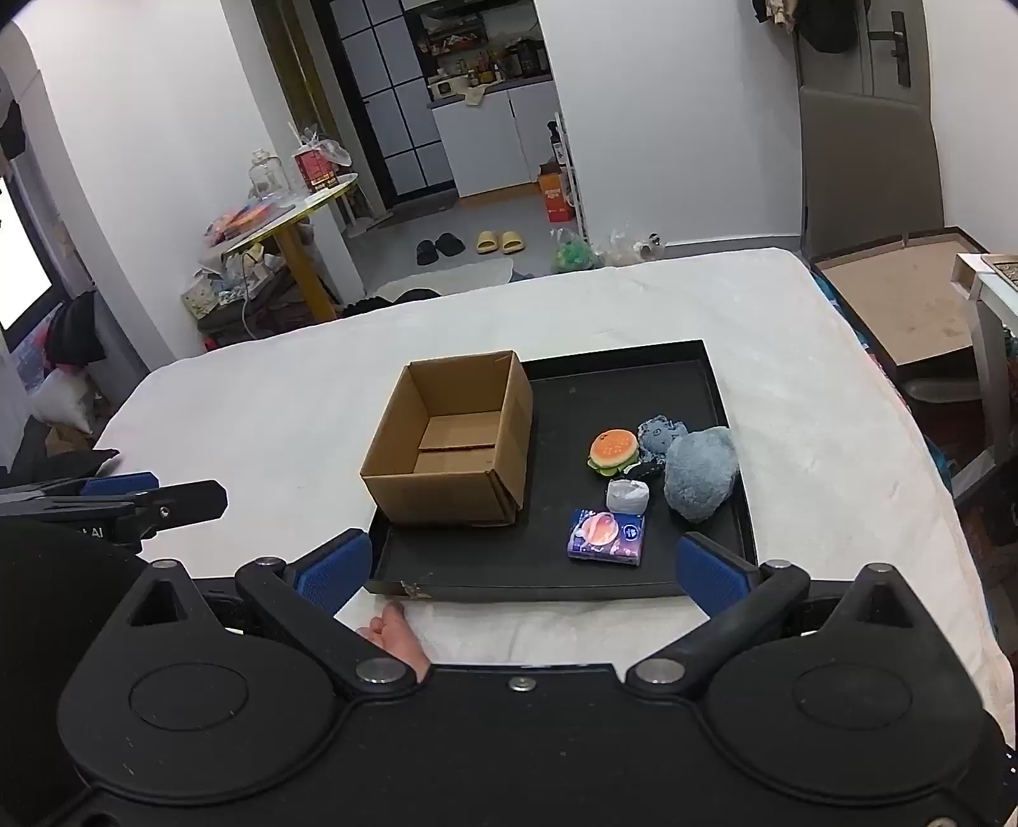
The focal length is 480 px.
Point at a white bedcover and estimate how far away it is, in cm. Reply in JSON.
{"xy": [277, 417], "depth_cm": 79.0}
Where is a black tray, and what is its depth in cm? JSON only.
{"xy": [585, 394], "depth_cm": 61.5}
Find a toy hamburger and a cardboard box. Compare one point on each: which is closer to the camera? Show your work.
Toy hamburger: at (616, 449), depth ≈ 50.1 cm
Cardboard box: at (446, 455), depth ≈ 58.8 cm
Compare the depths: 50.1 < 58.8
Closer to the camera: toy hamburger
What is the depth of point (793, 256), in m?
0.739
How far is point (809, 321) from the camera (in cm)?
60.8
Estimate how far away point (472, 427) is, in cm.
61.0
